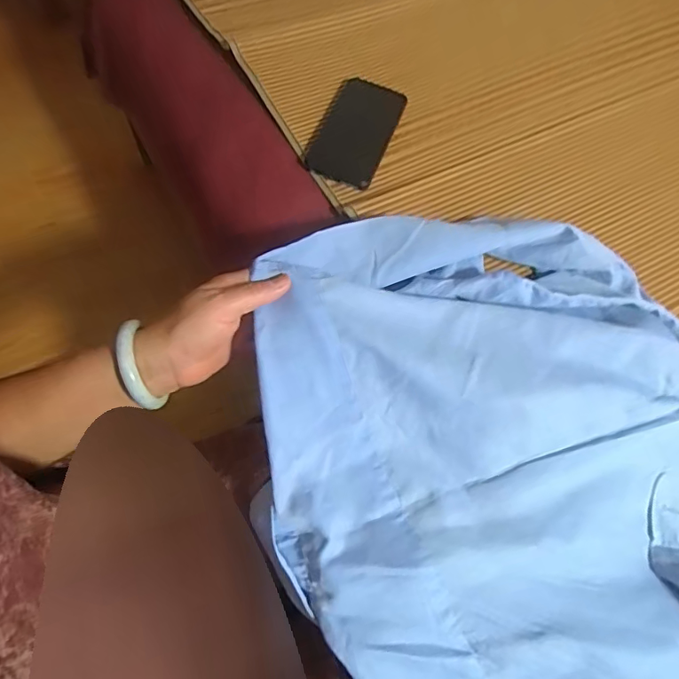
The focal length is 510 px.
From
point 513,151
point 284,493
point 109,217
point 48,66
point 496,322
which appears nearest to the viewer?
point 284,493

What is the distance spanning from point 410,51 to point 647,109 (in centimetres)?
32.7

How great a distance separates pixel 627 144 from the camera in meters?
0.667

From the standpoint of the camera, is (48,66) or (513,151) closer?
(513,151)

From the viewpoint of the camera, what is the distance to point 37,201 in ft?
3.534

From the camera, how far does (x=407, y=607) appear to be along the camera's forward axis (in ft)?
1.254

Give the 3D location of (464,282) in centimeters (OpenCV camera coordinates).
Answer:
(11.9, -5.4, 49.3)

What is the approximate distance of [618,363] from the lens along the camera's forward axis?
454 mm

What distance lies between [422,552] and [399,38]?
2.129 feet

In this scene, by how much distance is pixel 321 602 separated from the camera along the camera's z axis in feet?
1.274

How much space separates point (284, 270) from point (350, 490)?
18.9 cm

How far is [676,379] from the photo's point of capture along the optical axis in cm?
46.5

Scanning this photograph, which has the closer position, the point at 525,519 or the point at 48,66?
the point at 525,519

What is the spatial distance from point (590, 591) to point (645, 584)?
4.9 cm

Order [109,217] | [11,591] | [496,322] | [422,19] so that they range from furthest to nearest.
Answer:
[109,217], [422,19], [496,322], [11,591]

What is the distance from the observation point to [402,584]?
38.4 cm

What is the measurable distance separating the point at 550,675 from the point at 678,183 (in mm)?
585

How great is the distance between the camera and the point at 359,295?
0.432 m

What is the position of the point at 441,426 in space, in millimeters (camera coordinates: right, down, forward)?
(87, 74, 439)

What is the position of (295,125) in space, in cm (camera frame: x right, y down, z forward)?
(-5.5, -26.1, 62.6)

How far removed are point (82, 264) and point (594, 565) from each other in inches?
40.11

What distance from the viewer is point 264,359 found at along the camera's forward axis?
0.415m
